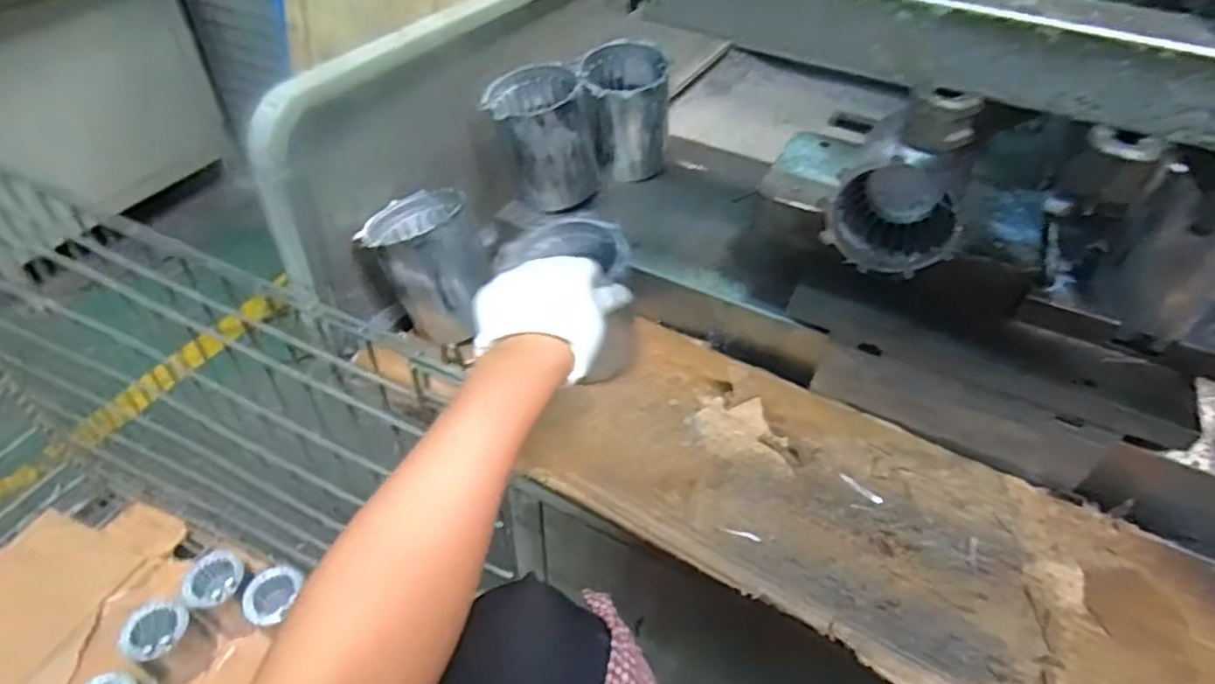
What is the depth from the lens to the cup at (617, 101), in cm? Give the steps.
Edge pixels: (615, 40), (647, 179)
Physical span across the line of sight ≈ 15.1 cm
Apparent span = √((647 - 615)² + (179 - 40)²) = 143 px
Focal length ≈ 680 px
Distance from the camera = focal length · physical span / apparent span = 680 · 15.1 / 143 = 71.8 cm
